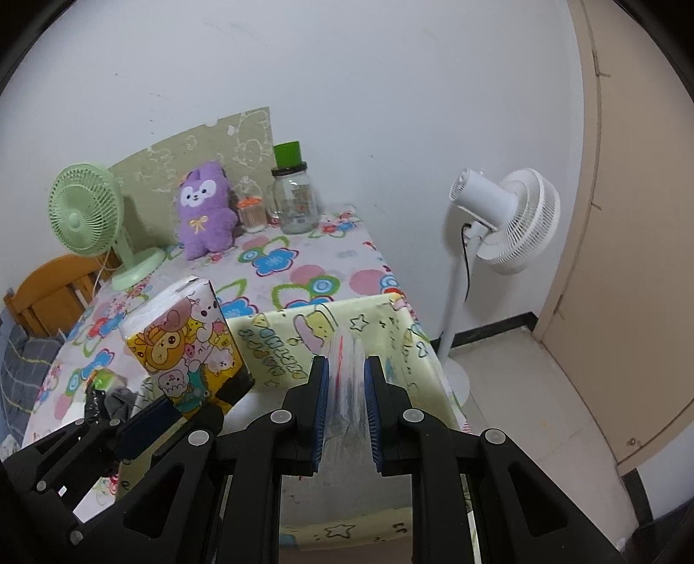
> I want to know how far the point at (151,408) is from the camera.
I'd estimate 95 millimetres.
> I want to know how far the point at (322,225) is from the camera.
I'd estimate 549 millimetres.
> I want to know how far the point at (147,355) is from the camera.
I'd estimate 89 millimetres.
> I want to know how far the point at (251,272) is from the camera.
I'd estimate 434 millimetres.
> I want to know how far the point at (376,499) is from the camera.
I'd estimate 152 millimetres.
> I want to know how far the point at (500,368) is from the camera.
I'd estimate 1011 millimetres.
